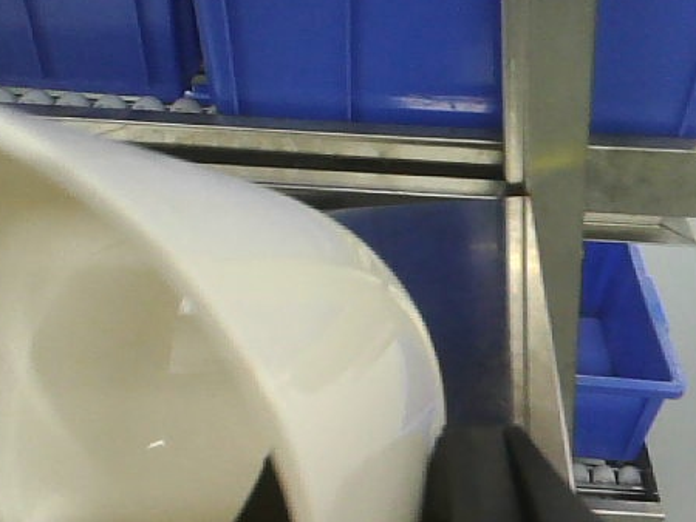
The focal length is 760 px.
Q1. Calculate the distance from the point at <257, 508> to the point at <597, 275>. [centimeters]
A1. Roughly 128.3 centimetres.

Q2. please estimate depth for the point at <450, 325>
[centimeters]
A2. Roughly 48.5 centimetres.

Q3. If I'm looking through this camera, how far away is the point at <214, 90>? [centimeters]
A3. Roughly 69.1 centimetres.

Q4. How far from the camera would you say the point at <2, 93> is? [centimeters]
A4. Roughly 73.9 centimetres.

